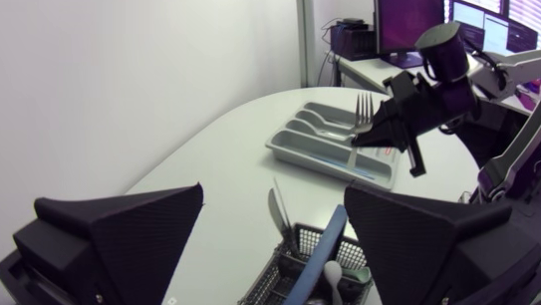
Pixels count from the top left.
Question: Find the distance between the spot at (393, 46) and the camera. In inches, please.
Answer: roughly 41.6in

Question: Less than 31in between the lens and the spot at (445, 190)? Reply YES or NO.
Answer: YES

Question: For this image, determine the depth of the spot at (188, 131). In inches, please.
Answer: roughly 31.6in

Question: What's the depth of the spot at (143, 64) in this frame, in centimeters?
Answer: roughly 56.4cm

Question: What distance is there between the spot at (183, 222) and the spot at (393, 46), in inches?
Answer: roughly 54.2in

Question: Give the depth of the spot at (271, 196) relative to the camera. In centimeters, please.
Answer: roughly 28.0cm

